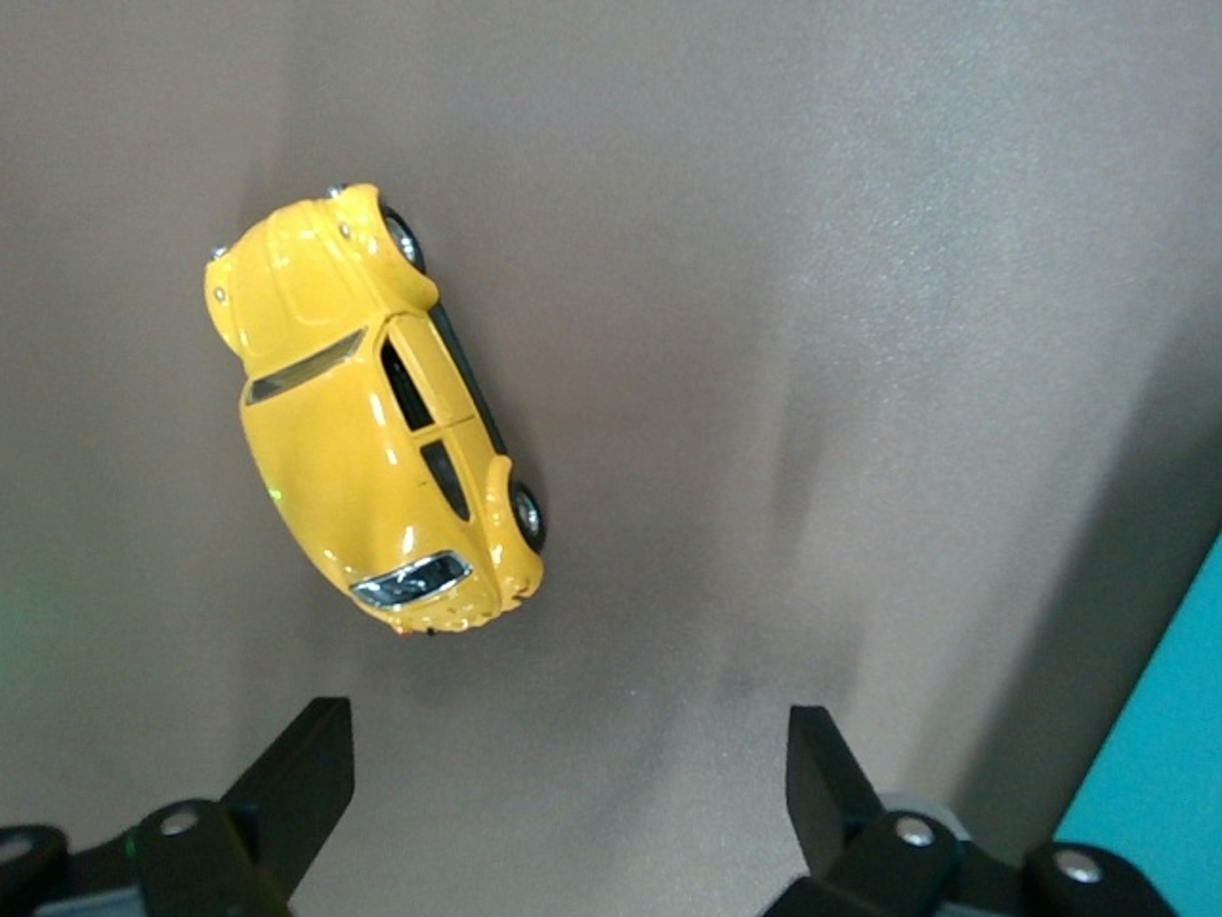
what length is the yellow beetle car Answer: ~10.2 centimetres.
